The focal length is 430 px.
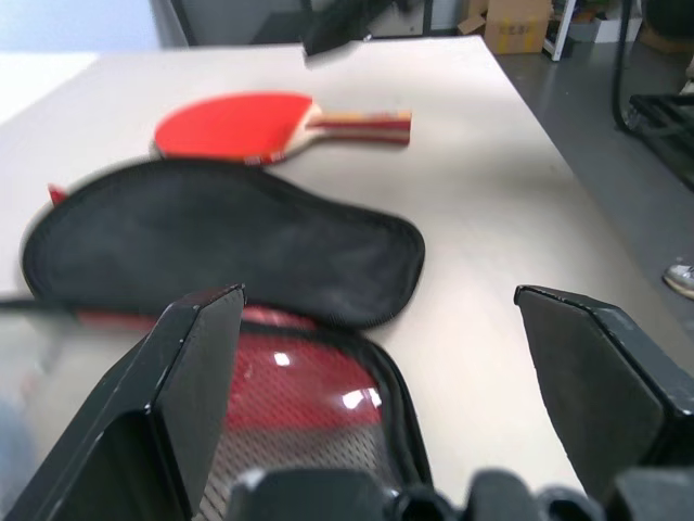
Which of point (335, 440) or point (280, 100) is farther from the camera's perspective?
point (280, 100)

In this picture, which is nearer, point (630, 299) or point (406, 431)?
point (406, 431)

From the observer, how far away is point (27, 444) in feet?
0.632

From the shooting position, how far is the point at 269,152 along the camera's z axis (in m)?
0.377

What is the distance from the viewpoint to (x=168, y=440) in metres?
0.061

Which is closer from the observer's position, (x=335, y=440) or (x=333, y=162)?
(x=335, y=440)

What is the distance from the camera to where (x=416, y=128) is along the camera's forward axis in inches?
15.91

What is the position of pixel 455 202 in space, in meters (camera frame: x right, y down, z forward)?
(0.082, -0.045, 0.318)

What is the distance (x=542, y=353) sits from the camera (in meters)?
0.093

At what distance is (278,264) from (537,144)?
26.1cm

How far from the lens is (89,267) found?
276 mm

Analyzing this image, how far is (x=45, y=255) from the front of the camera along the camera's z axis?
282mm

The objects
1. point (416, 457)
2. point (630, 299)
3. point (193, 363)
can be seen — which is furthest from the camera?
point (630, 299)

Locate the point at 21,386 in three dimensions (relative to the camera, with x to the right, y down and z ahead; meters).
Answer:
(-0.169, 0.065, 0.215)

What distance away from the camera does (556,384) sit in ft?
0.283

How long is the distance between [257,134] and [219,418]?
14.28 inches

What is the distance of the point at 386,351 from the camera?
0.216 m

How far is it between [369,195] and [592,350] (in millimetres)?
266

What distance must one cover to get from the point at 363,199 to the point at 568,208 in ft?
0.496

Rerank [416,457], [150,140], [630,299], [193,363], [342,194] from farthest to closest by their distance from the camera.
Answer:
[150,140] → [342,194] → [630,299] → [416,457] → [193,363]

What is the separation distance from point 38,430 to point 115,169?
233 mm

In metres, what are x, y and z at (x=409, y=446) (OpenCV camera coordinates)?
(0.027, 0.080, 0.182)

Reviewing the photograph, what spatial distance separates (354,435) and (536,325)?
0.389 feet
